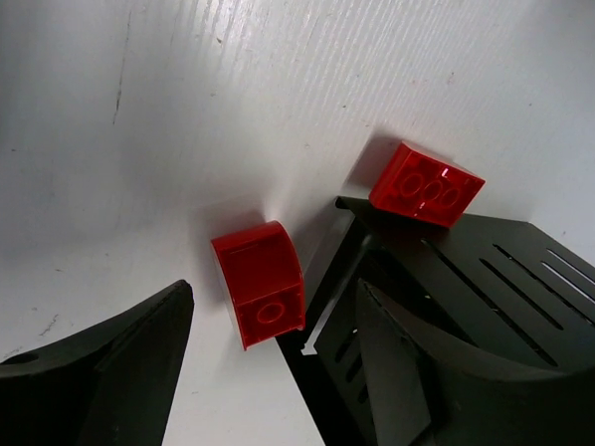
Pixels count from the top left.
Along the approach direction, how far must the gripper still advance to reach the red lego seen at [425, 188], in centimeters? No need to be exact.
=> 6cm
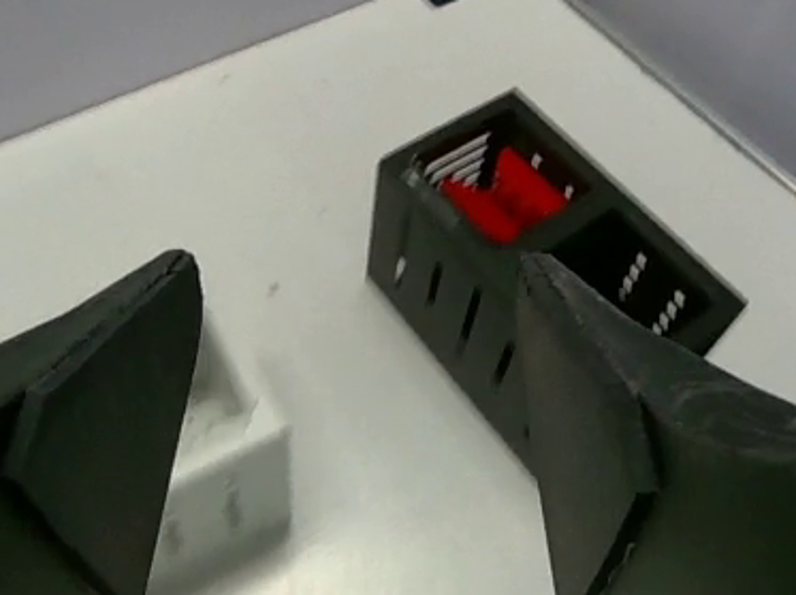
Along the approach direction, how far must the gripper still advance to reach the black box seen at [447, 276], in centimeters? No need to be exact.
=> 18cm
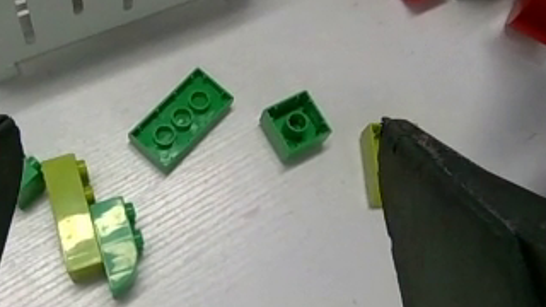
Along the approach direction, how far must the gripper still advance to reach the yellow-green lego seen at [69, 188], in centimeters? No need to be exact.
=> 10cm
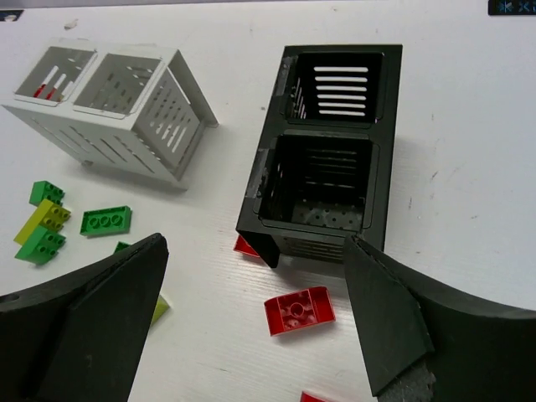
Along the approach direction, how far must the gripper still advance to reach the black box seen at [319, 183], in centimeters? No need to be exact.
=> 15cm
